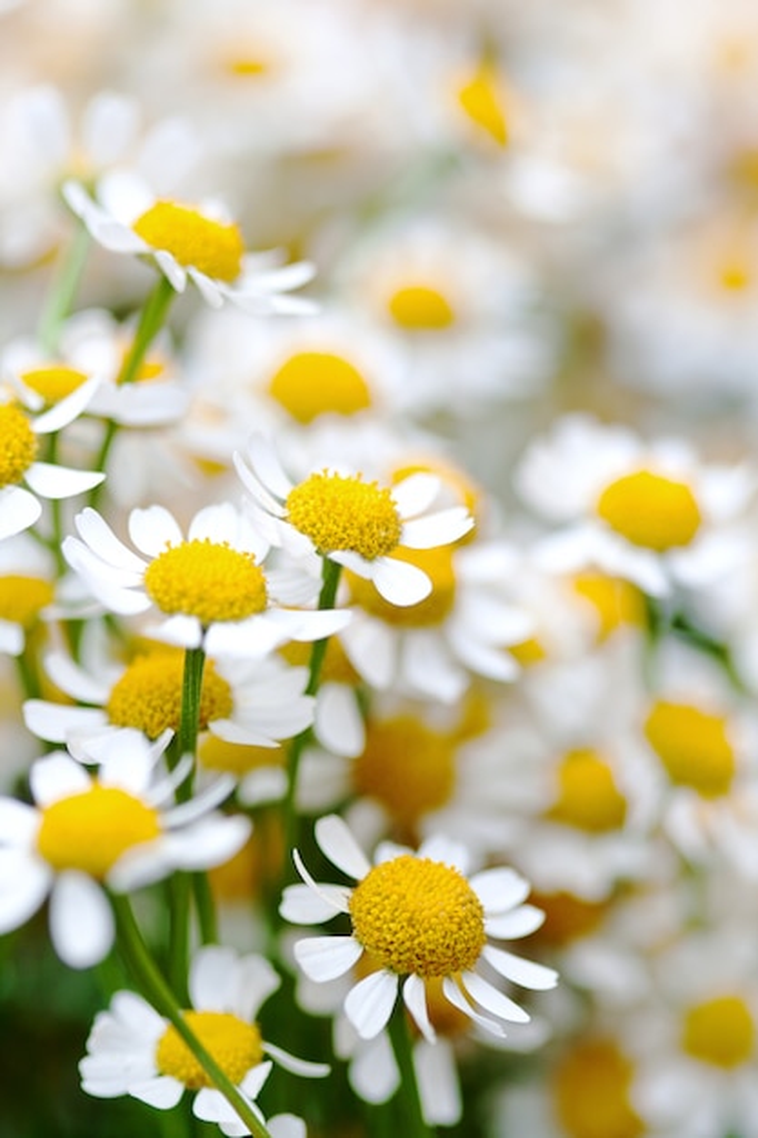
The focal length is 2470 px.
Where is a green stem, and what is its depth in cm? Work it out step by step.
Pixel: (62, 291)
Edges: (44, 349), (84, 228)
Span in the image = √((84 − 44)² + (349 − 228)²) = 127 px
Physical span ≈ 1.1 cm
Distance from the camera = focal length × physical span ÷ span in the image = 2470 × 1.1 ÷ 127 = 21.4 cm
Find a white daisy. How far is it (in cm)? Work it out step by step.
Pixel: (199, 580)
Edges: (68, 537), (340, 628)
Span in the image = √((340 − 68)² + (628 − 537)²) = 287 px
Physical span ≈ 2.0 cm
Distance from the camera = focal length × physical span ÷ span in the image = 2470 × 2.0 ÷ 287 = 17.2 cm
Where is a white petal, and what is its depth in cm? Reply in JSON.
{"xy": [80, 920], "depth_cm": 14.4}
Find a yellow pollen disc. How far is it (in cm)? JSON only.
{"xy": [418, 917], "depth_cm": 16.7}
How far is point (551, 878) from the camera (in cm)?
21.3
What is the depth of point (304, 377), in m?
0.24
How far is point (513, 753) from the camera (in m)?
0.22
